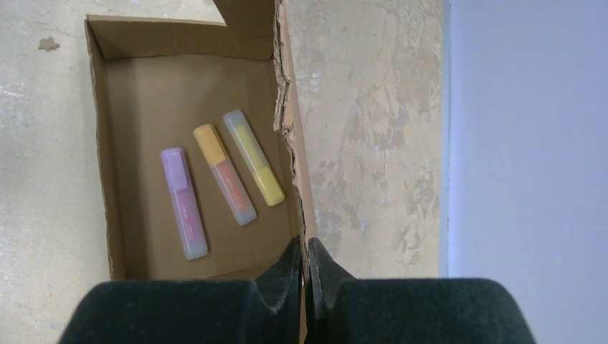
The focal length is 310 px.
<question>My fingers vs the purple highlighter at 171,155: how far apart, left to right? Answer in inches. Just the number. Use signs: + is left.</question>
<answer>5.5</answer>
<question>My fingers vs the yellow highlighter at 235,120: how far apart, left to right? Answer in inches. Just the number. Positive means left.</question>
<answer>3.3</answer>
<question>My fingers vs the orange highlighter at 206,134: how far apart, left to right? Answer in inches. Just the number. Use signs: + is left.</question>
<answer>4.4</answer>
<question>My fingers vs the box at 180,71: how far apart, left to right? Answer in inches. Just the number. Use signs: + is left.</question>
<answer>5.6</answer>
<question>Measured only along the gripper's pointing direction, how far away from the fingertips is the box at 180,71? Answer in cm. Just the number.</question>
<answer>24.2</answer>
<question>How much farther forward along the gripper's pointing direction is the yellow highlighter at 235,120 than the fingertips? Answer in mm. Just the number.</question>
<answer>213</answer>
